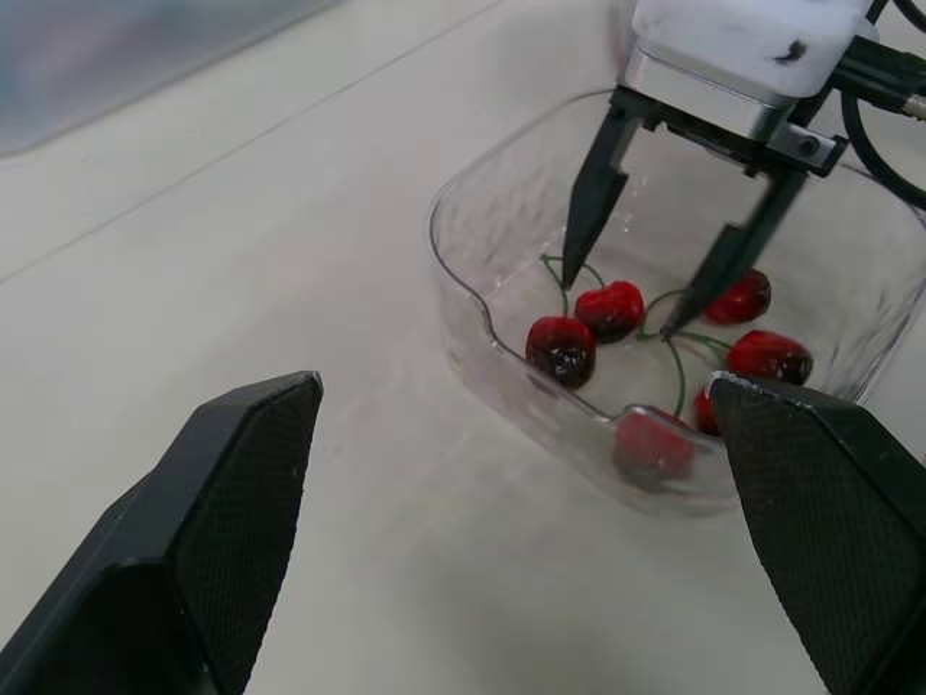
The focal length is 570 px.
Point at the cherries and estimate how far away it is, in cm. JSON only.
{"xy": [609, 307], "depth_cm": 25.0}
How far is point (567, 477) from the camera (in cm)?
21.8
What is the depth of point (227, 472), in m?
0.064
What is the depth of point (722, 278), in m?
0.218
